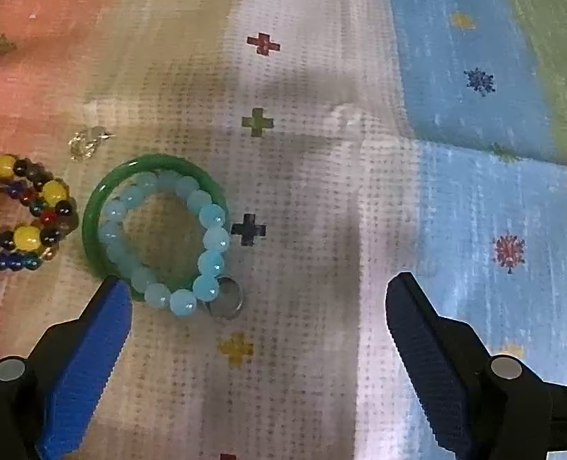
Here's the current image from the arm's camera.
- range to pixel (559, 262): 21.4 cm
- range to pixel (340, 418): 17.8 cm
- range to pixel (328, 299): 19.6 cm
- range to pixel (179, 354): 18.4 cm
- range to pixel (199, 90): 22.3 cm
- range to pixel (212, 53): 23.3 cm
